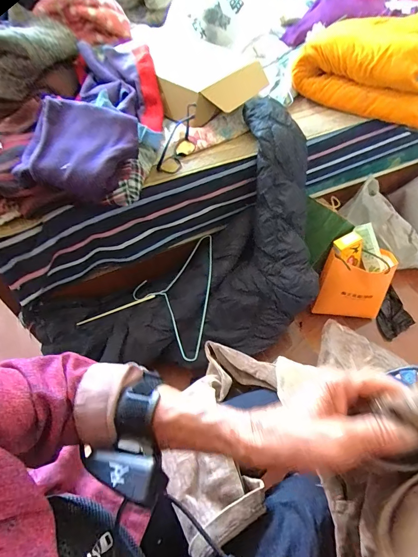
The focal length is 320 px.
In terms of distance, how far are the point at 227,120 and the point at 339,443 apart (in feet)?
2.708

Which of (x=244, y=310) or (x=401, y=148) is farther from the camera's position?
(x=401, y=148)

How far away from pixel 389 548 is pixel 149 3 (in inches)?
58.18

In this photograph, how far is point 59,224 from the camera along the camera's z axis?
2.223 feet

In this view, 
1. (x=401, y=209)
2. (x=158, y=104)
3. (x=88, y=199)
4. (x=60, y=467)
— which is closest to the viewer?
(x=60, y=467)

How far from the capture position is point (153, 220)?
31.10 inches

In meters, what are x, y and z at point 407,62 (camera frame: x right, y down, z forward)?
(0.461, -0.504, 0.751)

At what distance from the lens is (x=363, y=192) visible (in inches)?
39.89

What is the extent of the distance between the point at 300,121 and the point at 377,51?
221mm

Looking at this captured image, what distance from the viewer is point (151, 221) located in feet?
2.599

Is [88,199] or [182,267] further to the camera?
[182,267]

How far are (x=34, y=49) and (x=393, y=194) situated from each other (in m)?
1.219

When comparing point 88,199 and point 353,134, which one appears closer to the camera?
point 88,199

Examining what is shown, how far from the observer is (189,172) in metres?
0.769

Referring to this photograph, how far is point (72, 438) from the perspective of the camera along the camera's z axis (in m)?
0.293

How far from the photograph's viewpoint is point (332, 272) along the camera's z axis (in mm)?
914

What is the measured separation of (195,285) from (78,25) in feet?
2.783

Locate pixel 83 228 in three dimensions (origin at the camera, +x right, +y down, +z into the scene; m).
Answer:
(-0.275, -0.109, 0.705)

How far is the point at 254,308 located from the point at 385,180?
28.62 inches

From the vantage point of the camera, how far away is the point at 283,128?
801mm

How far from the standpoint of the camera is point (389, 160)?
3.496ft

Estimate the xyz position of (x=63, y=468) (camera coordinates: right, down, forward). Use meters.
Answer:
(-0.177, 0.231, 0.392)

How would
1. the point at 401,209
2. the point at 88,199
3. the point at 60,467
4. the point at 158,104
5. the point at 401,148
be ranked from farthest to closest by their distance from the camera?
the point at 401,209 → the point at 401,148 → the point at 158,104 → the point at 88,199 → the point at 60,467
